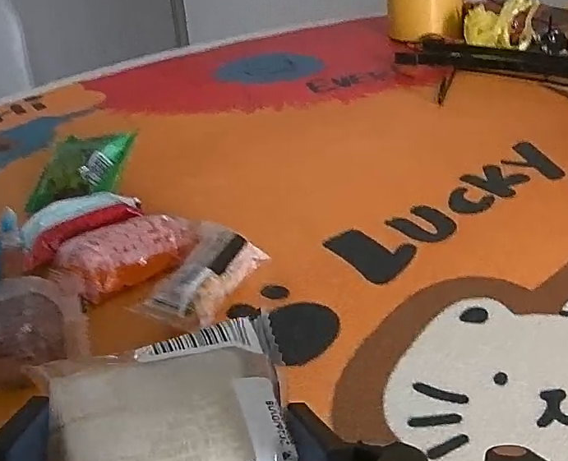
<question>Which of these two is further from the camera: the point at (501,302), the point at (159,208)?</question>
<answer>The point at (159,208)</answer>
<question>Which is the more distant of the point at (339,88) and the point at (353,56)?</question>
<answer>The point at (353,56)</answer>
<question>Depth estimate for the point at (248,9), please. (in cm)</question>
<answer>164.2 centimetres</answer>
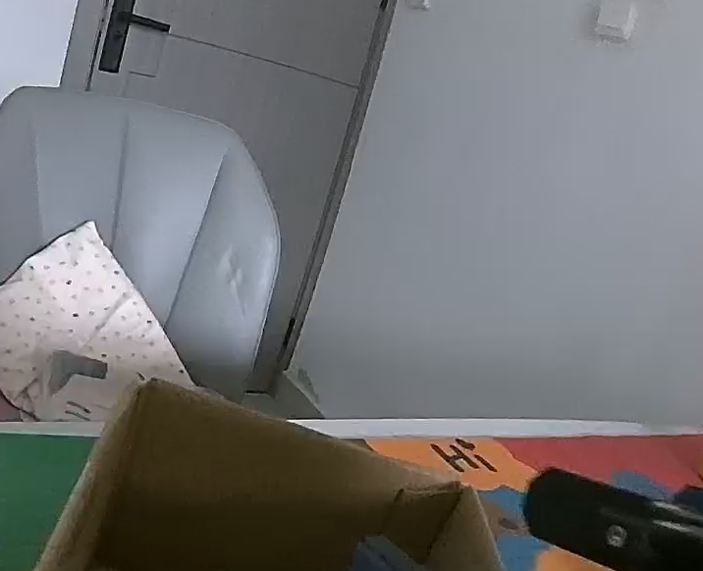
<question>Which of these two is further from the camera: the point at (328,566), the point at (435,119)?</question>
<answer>The point at (435,119)</answer>
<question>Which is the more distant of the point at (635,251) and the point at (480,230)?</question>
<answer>The point at (480,230)</answer>
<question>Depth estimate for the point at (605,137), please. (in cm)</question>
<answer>142.8 centimetres</answer>
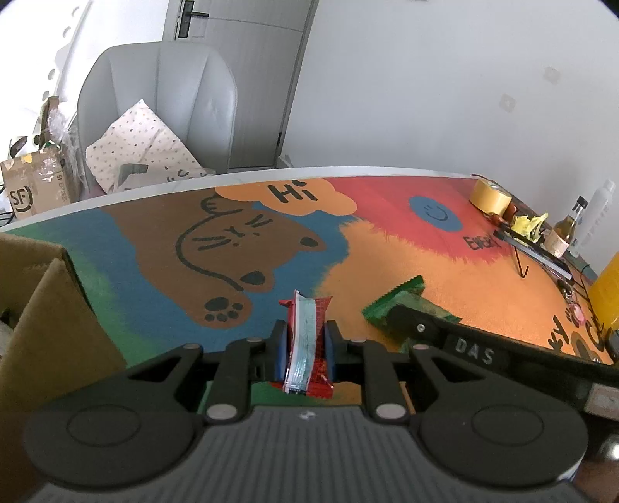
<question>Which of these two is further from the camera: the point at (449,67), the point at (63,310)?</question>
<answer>The point at (449,67)</answer>
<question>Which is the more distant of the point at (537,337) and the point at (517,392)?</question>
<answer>The point at (537,337)</answer>
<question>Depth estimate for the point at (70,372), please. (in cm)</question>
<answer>7.0 centimetres</answer>
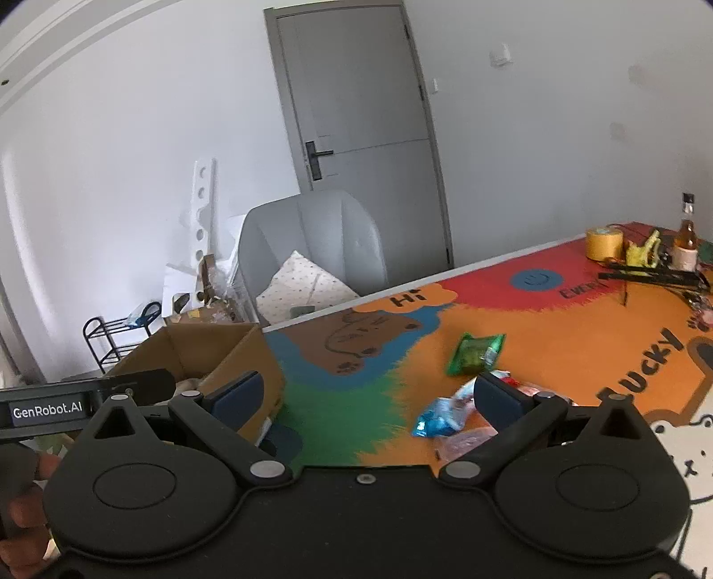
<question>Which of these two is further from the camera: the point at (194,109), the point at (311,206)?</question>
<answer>The point at (194,109)</answer>
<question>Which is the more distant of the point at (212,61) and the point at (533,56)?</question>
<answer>The point at (212,61)</answer>
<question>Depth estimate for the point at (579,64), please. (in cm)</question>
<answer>69.5 centimetres</answer>
